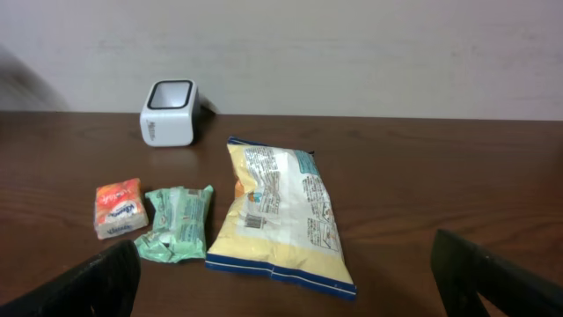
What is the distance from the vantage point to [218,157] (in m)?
0.47

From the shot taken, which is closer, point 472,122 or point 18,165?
point 18,165

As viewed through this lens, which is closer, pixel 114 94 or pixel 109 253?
pixel 109 253

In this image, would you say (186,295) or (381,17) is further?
(381,17)

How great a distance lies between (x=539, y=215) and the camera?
339 mm

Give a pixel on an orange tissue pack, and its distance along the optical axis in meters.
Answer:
(119, 209), 0.321 meters

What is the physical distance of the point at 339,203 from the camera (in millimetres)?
365

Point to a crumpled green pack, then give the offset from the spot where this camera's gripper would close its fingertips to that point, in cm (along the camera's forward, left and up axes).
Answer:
[176,223], offset (20.2, 10.7, -3.4)

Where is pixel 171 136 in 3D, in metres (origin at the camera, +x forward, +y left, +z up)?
(0.490, 0.185, 0.037)

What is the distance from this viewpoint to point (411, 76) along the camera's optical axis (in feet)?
1.81

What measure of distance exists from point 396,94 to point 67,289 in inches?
23.76

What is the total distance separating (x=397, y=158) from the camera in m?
0.46

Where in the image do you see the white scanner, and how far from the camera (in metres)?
[169, 112], 0.477 metres

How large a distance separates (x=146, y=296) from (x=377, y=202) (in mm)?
279

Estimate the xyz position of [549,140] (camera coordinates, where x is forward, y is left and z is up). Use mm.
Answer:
(497, -475, 30)

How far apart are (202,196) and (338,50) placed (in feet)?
1.23

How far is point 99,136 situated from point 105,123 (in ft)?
0.21

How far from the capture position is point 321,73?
0.56m

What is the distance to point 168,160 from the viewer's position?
0.46m

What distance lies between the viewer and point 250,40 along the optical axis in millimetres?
543
